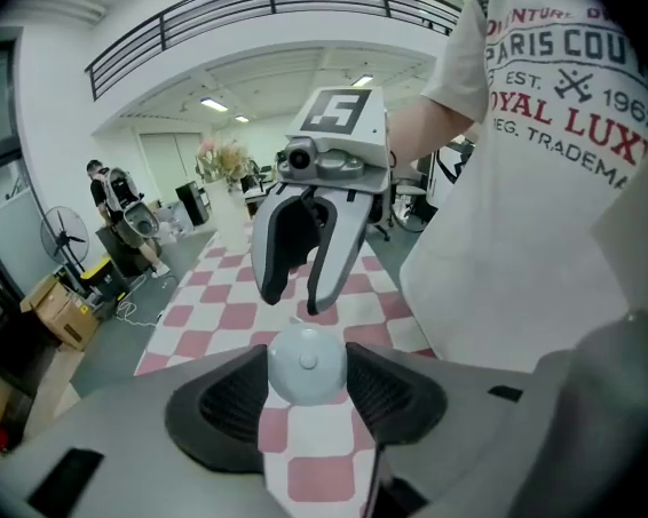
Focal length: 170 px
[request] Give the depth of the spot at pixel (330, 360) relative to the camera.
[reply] Roughly 9.6 centimetres from the viewpoint.
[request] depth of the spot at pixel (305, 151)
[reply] 12.8 centimetres.
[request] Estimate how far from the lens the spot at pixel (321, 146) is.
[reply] Maybe 13.1 centimetres.
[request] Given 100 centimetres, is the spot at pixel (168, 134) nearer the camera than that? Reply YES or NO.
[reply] NO.
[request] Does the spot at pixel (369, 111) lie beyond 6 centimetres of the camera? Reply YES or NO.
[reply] YES.
